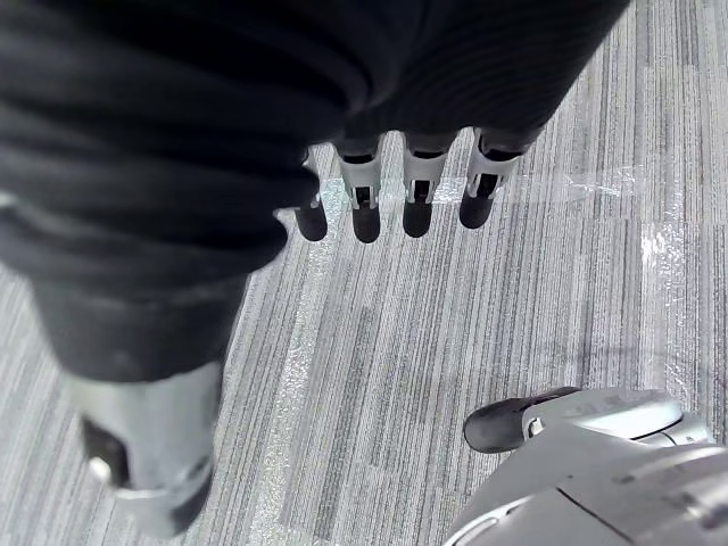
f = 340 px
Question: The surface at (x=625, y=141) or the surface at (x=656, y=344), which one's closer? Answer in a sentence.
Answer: The closer one is the surface at (x=656, y=344).

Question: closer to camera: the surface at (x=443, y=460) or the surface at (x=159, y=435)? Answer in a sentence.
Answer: The surface at (x=159, y=435) is closer.

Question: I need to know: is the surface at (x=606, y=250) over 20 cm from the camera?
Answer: Yes.

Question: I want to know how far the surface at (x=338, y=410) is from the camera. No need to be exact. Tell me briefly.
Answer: Looks like 57 cm.

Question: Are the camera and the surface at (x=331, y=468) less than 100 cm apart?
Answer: Yes.

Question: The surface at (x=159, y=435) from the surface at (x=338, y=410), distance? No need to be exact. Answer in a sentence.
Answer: It comes to 53 cm.

